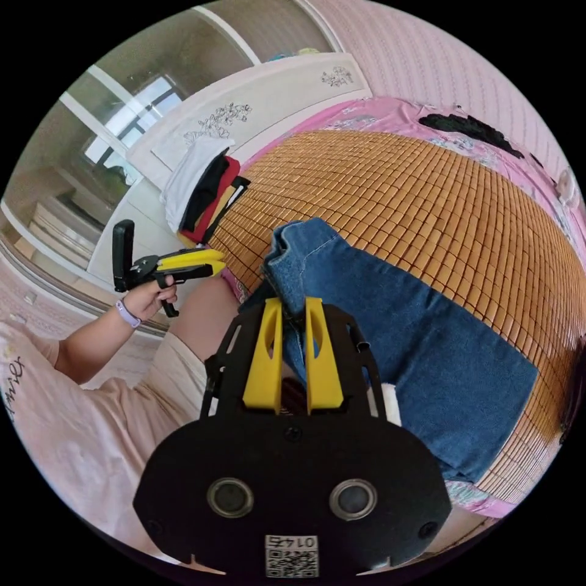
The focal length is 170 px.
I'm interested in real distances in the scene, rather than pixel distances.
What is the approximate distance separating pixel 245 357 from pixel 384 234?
365mm

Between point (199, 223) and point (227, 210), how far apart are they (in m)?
0.129

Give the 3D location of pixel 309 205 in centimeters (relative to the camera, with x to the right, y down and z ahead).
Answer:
(4.2, -25.5, 42.8)

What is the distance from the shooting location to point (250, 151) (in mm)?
747

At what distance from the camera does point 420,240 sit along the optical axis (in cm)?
28.4

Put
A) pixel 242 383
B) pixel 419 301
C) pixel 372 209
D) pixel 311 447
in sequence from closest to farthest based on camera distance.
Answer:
pixel 311 447 < pixel 242 383 < pixel 419 301 < pixel 372 209

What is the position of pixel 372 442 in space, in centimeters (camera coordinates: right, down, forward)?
(2.5, 4.5, 3.9)

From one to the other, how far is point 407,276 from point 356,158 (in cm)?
38.3

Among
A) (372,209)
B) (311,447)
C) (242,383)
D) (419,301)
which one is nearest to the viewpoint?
(311,447)

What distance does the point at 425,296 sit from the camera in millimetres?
232

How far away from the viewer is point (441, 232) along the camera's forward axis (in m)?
0.271

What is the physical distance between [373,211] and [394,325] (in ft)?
0.899

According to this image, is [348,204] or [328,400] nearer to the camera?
[328,400]

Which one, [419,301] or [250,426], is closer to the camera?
[250,426]

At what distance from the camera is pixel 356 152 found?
382 millimetres

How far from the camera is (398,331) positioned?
234 mm

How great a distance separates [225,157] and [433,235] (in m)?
0.635

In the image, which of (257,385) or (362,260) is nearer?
(257,385)

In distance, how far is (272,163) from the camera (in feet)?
1.927

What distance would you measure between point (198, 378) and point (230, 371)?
0.286 metres

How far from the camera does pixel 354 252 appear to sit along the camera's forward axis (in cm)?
30.5

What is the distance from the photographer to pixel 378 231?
0.327m

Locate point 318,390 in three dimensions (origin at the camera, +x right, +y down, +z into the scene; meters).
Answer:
(0.010, 0.037, 0.062)
